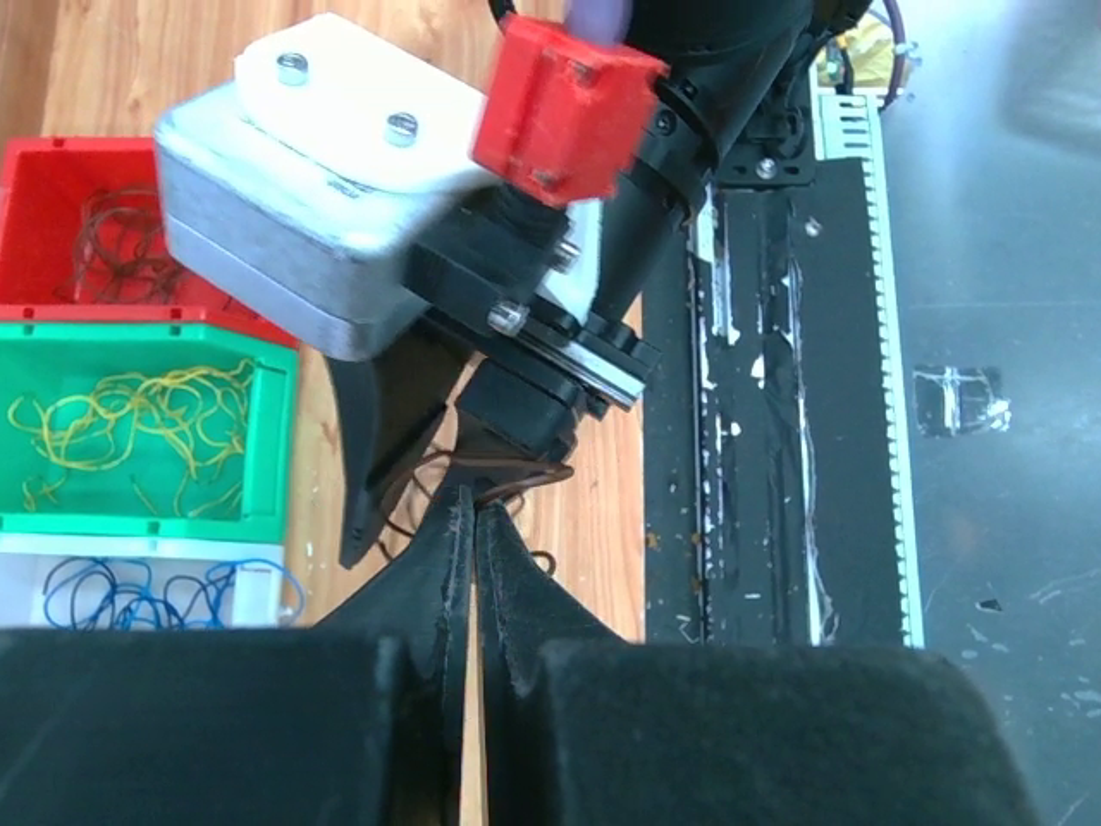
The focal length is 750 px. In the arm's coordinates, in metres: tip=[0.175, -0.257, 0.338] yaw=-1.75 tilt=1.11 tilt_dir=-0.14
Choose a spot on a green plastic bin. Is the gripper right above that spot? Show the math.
Green plastic bin: pixel (42, 362)
Spot straight below the gripper: (517, 573)
Offset right in the picture ≈ -0.295 m
Offset up in the picture ≈ 0.120 m
Picture right, in the arm's axes = (cos(yaw), sin(yaw)) = (cos(-1.75), sin(-1.75)) = (-0.178, -0.984)
Picture up, in the arm's axes = (-sin(yaw), cos(yaw)) = (0.984, -0.178)
Move = offset right × picture right + offset up × picture up = -0.295 × (-0.178, -0.984) + 0.120 × (0.984, -0.178) = (0.171, 0.269) m
Goal = tip + move = (0.175, -0.257) + (0.171, 0.269) = (0.346, 0.012) m
Distance to move = √(0.171² + 0.269²) = 0.319 m
Lined up (within 0.02 m)? 0.319 ≥ 0.02, so no
